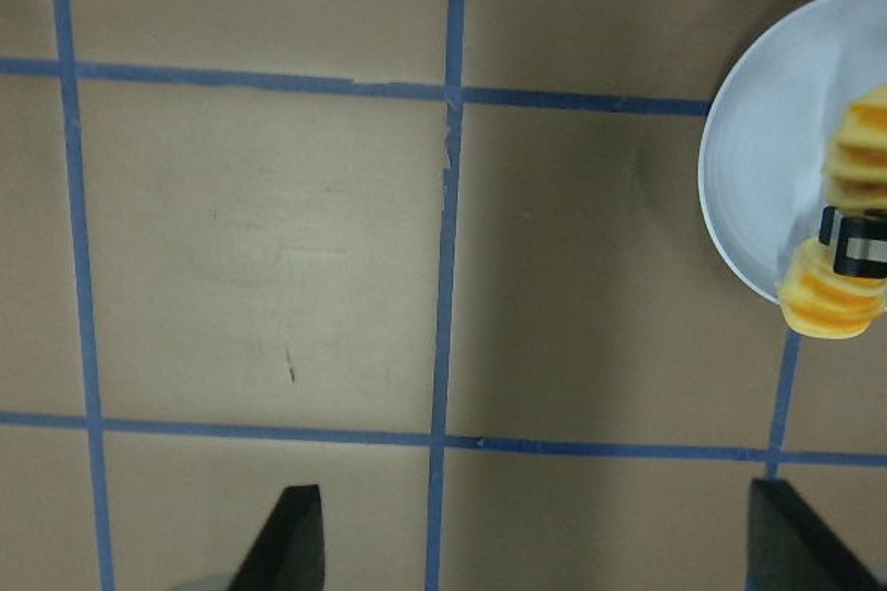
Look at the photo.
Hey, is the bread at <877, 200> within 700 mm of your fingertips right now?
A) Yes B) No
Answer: A
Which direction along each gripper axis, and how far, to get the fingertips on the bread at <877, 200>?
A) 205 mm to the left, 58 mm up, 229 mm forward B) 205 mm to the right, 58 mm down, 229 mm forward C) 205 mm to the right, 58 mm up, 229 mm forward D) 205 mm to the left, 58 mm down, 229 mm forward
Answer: C
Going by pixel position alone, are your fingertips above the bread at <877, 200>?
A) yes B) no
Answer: B
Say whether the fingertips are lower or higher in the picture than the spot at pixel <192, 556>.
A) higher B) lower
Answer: A
